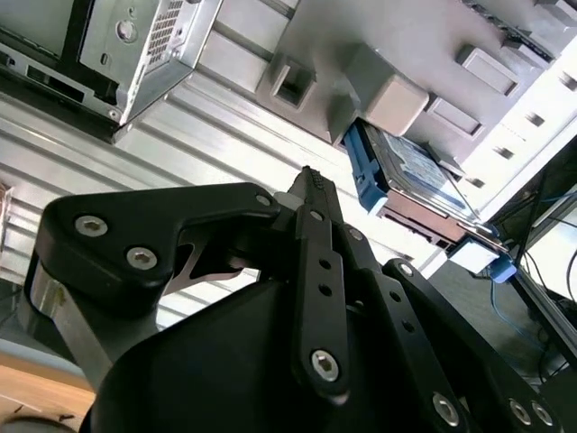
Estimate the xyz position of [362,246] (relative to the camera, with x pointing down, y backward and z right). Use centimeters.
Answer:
(1.1, -12.3, 2.6)

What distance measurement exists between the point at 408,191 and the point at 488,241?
2.53 inches

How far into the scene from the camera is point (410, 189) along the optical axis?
0.224 metres

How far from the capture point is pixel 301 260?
3.71 inches

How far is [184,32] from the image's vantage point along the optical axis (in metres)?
0.286

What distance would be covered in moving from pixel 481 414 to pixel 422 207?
0.152m

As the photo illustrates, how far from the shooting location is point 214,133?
0.357 meters

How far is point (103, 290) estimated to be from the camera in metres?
0.072

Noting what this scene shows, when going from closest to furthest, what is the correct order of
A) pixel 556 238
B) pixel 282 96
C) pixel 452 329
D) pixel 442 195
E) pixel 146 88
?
1. pixel 452 329
2. pixel 146 88
3. pixel 442 195
4. pixel 282 96
5. pixel 556 238

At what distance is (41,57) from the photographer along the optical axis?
0.169 m

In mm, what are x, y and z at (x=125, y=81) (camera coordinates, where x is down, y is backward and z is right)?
(-63, -168, -77)

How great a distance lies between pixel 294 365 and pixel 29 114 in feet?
1.327

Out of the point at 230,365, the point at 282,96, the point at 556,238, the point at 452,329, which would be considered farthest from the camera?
the point at 556,238

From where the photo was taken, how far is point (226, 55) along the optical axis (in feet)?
1.043

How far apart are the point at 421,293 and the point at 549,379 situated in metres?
2.144

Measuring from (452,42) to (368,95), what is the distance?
15.0cm

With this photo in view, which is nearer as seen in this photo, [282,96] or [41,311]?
[41,311]

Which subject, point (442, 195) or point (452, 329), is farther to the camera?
point (442, 195)

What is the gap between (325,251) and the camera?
0.337 ft

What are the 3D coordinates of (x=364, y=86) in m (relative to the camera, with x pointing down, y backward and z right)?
(-0.083, -0.232, 0.050)

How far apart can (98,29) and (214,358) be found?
0.158 m

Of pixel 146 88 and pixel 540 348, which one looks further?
pixel 540 348

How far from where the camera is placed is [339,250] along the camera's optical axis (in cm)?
12.1
